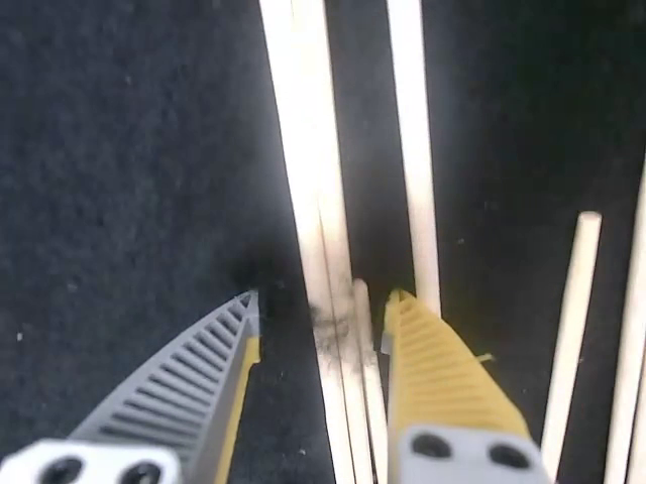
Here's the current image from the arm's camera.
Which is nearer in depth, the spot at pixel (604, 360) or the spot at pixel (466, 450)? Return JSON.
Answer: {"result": "spot at pixel (466, 450)"}
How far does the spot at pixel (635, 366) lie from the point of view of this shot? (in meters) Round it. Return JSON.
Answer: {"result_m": 0.15}
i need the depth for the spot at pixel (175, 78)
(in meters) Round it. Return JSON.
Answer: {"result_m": 0.11}
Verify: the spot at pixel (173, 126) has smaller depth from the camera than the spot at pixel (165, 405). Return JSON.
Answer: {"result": false}
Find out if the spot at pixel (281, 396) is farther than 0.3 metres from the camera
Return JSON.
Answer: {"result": false}
